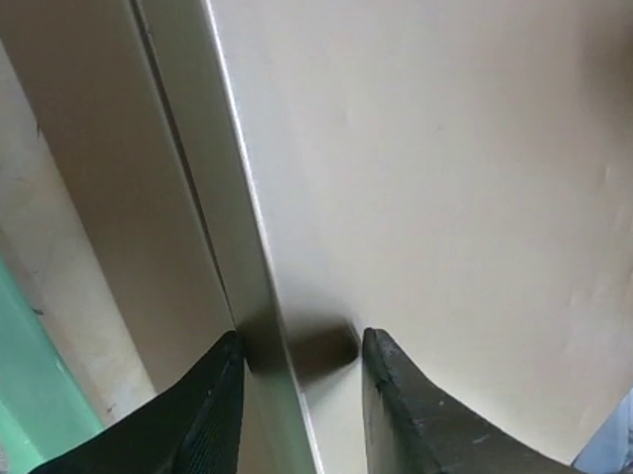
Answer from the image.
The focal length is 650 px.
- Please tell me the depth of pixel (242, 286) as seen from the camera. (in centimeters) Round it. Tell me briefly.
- Along the camera's viewing axis, pixel (242, 286) is 13 centimeters out.
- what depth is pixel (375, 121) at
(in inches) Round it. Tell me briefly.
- From the lens, pixel (375, 121) is about 5 inches away.
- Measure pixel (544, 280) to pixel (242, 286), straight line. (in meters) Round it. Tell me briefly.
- The vector from pixel (544, 280) to pixel (242, 286) has a length of 0.12 meters.
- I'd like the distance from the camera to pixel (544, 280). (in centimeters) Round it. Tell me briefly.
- From the lens, pixel (544, 280) is about 21 centimeters away.
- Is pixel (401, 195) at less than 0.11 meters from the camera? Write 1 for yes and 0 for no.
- 0
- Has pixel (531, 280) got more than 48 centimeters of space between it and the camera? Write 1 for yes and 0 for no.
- 0
